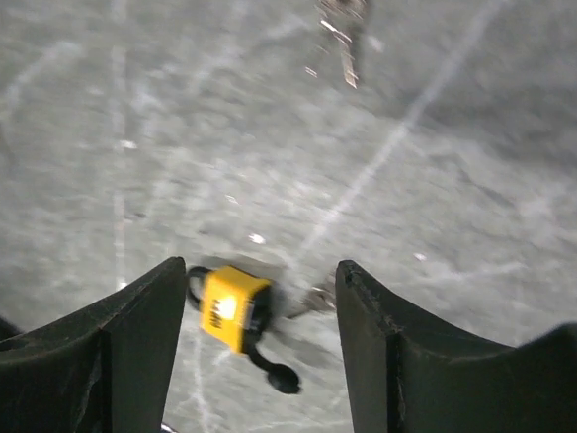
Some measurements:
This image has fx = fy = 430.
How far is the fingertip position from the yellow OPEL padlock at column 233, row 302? 4.6 in
